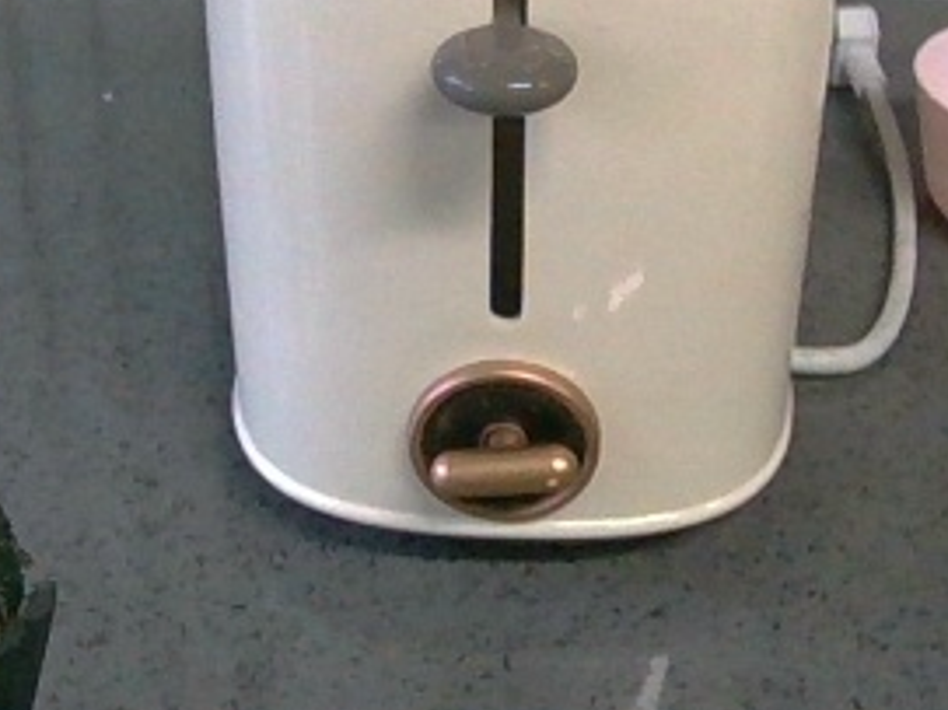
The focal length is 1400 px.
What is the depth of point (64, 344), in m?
0.392
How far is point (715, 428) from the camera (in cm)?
29.3
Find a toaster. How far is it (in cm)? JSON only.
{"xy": [515, 19], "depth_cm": 24.6}
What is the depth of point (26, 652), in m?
0.101
